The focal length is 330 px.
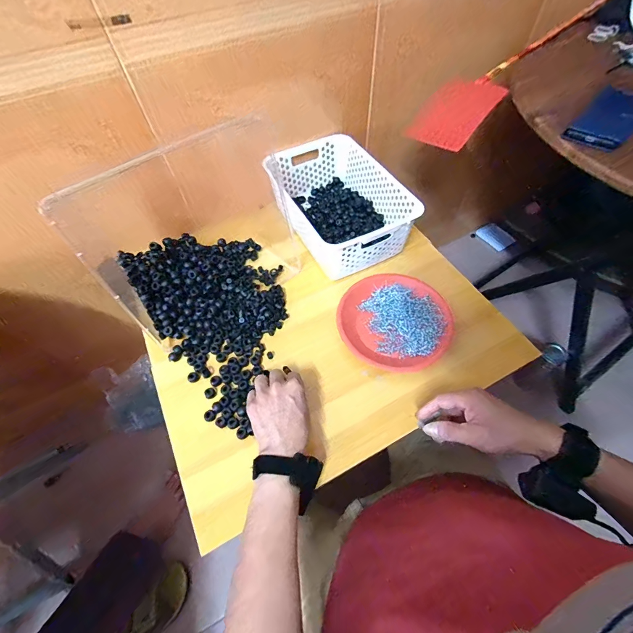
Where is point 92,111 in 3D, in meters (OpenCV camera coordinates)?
(-0.352, -0.323, 0.512)

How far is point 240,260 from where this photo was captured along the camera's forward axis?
0.68m

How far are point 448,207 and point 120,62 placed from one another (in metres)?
1.24

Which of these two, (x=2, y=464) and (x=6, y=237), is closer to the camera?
(x=6, y=237)

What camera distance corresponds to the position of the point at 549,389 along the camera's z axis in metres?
0.99

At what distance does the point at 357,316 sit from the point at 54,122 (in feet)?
1.86

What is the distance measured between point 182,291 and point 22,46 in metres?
0.38

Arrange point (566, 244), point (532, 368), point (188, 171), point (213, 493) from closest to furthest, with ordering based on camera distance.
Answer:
point (213, 493) → point (188, 171) → point (532, 368) → point (566, 244)

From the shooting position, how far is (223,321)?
588 mm

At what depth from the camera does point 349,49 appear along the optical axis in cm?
63.6

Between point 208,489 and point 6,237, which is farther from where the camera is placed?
point 6,237

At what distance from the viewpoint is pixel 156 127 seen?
1.837 ft

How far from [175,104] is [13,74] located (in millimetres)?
206

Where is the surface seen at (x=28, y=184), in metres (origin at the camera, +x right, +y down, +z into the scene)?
(-0.478, -0.219, 0.541)

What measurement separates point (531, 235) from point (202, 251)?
1.26 metres

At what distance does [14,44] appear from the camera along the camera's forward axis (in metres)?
0.42

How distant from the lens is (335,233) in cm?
69.4

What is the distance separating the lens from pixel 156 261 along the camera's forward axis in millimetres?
587

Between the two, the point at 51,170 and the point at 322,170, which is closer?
the point at 51,170

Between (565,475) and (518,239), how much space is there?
120.8cm

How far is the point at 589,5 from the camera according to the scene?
0.81 m

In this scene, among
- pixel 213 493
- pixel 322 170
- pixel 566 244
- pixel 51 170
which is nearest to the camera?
pixel 213 493

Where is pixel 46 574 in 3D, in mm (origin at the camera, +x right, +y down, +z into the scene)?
(-612, 584, 738)
